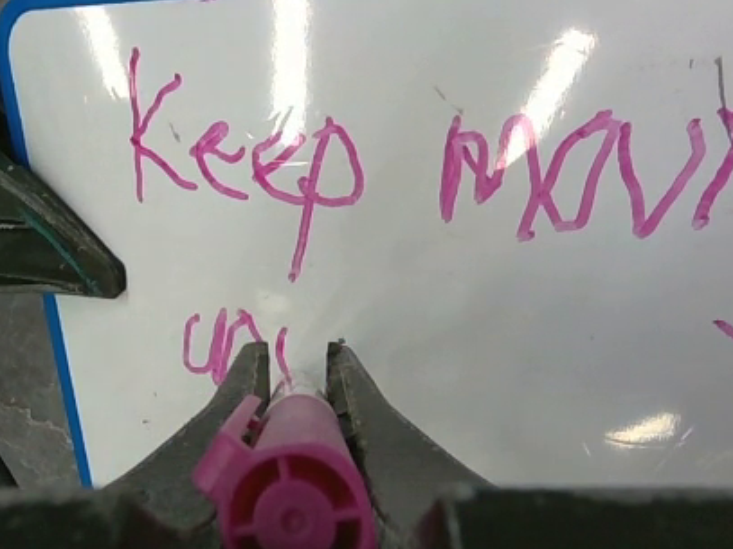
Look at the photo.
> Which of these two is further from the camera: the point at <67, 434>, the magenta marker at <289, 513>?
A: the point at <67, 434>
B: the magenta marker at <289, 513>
A
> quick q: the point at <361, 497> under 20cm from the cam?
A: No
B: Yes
B
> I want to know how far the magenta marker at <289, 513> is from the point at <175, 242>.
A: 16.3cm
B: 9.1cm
A
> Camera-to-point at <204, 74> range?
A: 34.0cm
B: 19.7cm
B
